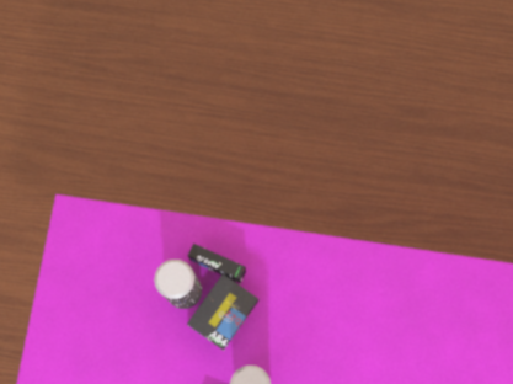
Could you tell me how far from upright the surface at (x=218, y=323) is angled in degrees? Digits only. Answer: 90
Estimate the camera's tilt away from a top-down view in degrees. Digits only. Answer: 15
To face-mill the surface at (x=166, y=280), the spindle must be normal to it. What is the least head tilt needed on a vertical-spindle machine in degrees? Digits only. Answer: 0
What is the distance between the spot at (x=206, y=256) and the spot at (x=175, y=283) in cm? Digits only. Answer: 11
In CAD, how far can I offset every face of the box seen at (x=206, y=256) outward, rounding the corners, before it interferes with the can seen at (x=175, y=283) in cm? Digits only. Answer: 2
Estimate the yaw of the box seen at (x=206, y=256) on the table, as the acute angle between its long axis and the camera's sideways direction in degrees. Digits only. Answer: 25
